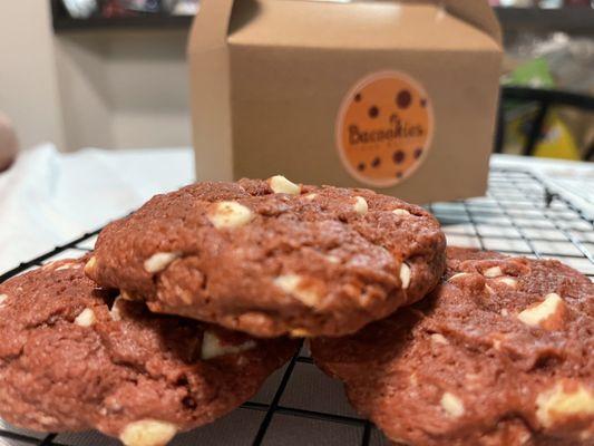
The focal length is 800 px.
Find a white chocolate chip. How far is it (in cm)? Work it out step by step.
Location: (220, 348)
Edges: (202, 346), (253, 347)
Size in pixels = √((253 − 202)² + (347 − 346)²) = 51 px
True size ≈ 1.3 cm
Distance from the camera = focal length × true size ÷ size in pixels = 800 × 1.3 ÷ 51 = 20.4 cm
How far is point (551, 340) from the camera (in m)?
0.199
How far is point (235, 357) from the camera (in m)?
0.202
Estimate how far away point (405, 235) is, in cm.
20.7
